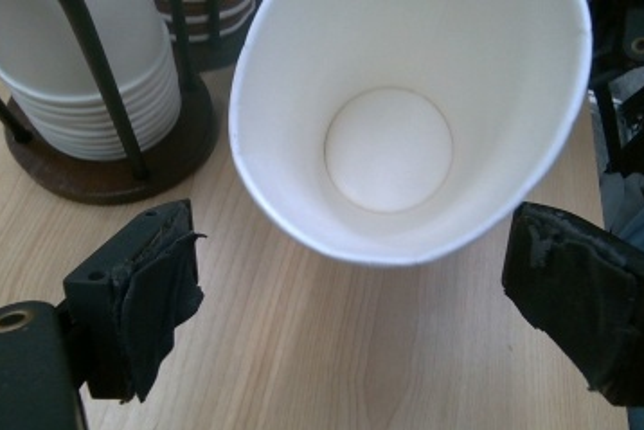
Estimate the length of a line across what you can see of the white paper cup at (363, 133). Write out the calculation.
True size ~ 7.1 cm
Edges: (231, 133), (567, 133)
Size in pixels = 567 - 231 = 336 px
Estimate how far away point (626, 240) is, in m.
0.26
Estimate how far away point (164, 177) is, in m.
0.20
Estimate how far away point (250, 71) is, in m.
0.10
